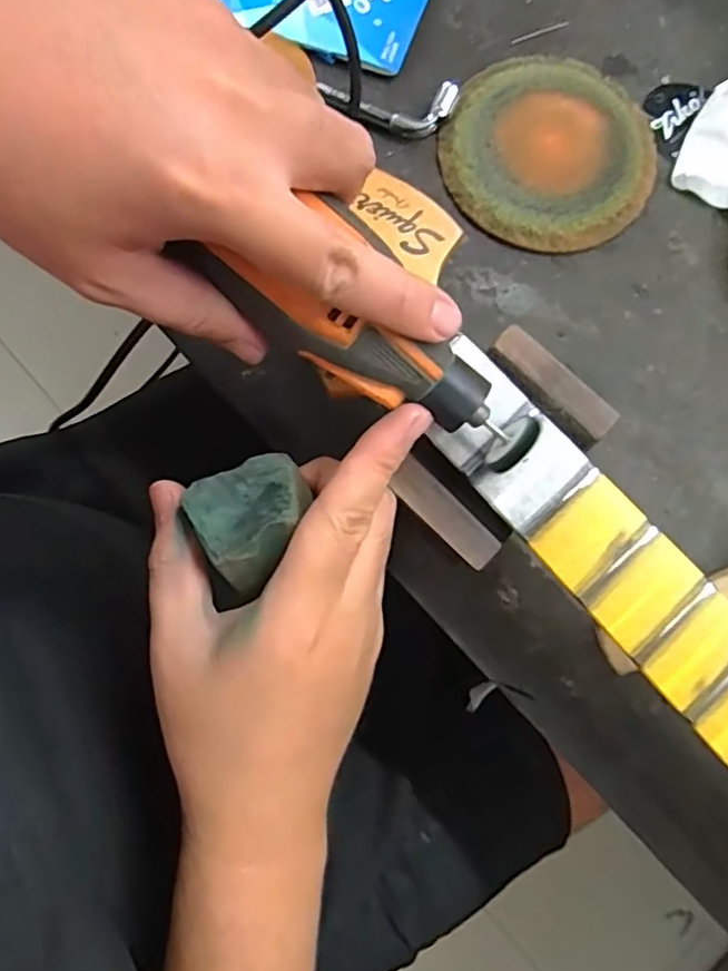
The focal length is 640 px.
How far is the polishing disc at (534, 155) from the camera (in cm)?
36.0
